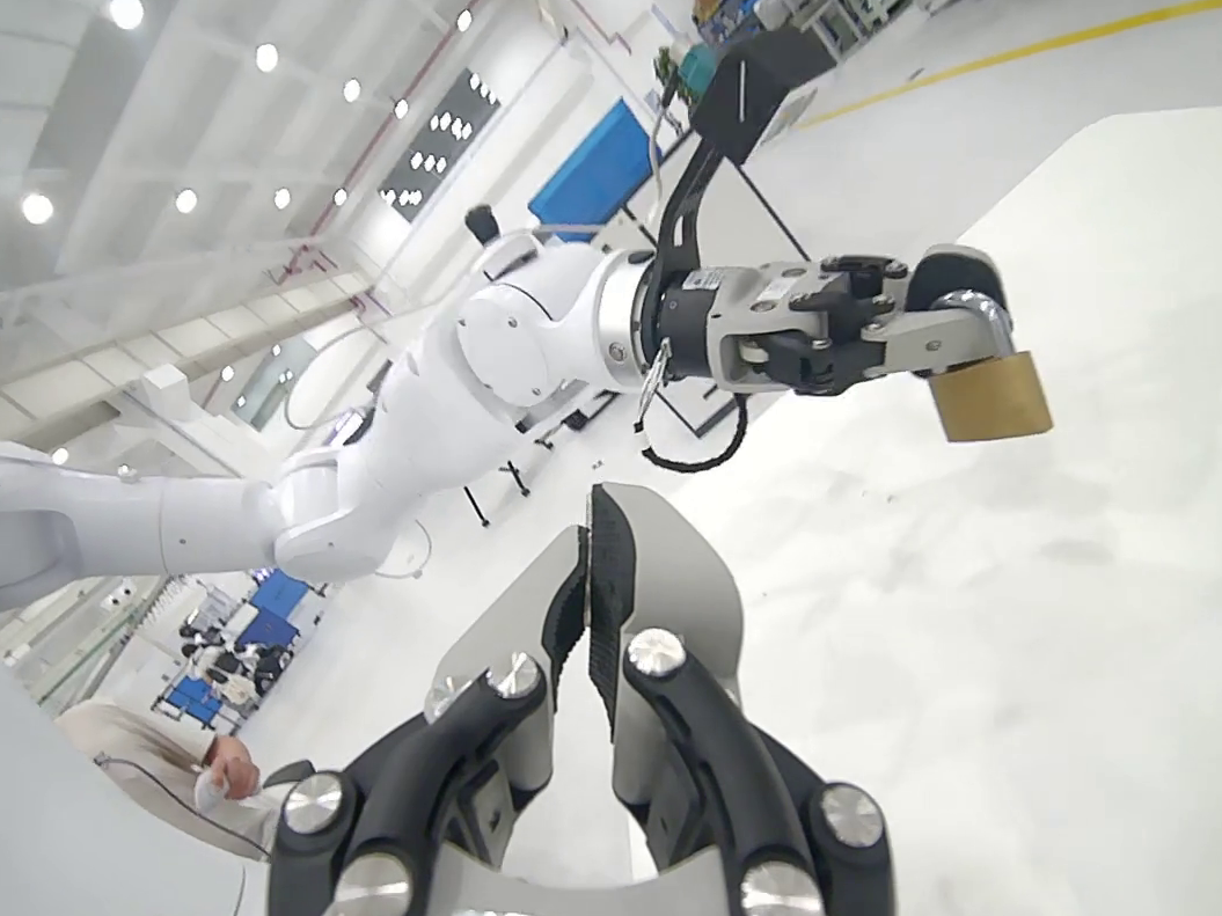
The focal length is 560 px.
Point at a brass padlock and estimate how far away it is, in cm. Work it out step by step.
Pixel: (994, 398)
Edges: (980, 363), (1000, 438)
Apparent size = √((1000 - 980)² + (438 - 363)²) = 78 px
Physical size ≈ 3.3 cm
Distance from the camera = focal length · physical size / apparent size = 560 · 3.3 / 78 = 23.7 cm
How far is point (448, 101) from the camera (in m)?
5.286
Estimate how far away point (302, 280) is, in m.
5.733
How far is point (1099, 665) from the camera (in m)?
0.207
